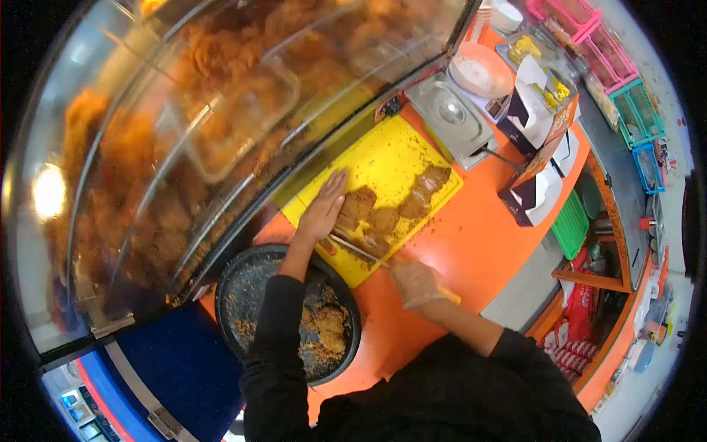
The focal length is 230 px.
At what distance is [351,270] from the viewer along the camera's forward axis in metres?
0.478

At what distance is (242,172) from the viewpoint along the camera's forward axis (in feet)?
1.004

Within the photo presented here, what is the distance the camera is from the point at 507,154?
17.49 inches

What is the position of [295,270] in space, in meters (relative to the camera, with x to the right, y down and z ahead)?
(-0.099, 0.073, 0.373)

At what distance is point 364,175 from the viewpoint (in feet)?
1.572

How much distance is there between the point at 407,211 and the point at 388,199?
0.166 ft

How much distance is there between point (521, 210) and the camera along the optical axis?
1.364 ft

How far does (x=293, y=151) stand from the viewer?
36.3 cm

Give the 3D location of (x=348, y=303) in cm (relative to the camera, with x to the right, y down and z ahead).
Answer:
(-1.0, 15.7, 45.1)

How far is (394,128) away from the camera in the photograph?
0.476 metres

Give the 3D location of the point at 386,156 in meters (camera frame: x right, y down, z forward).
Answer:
(0.072, -0.154, 0.474)

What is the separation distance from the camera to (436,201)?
466 millimetres

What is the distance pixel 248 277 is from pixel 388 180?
384mm

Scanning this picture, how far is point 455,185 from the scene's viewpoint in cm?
46.7
